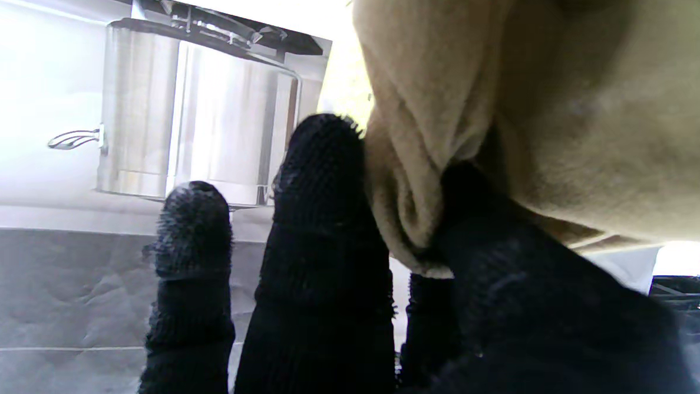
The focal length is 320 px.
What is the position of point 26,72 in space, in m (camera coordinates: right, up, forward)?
(-0.406, 0.157, 0.396)

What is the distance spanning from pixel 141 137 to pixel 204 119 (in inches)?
3.52

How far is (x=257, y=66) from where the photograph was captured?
0.506 m

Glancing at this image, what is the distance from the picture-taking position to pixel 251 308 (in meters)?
0.528

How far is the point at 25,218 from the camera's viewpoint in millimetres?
412

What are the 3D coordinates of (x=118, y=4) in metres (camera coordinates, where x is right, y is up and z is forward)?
(-0.307, 0.255, 0.423)

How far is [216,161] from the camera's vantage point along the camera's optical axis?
1.622 feet

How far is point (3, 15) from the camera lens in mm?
379

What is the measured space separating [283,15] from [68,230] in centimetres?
41.5

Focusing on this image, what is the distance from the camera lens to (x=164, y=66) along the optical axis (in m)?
0.453

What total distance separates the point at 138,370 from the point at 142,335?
0.056 meters

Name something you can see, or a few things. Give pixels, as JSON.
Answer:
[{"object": "pillowcase", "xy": [426, 180]}]

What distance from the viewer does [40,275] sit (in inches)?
16.60

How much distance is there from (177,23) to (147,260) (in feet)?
1.114

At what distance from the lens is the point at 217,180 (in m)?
0.497
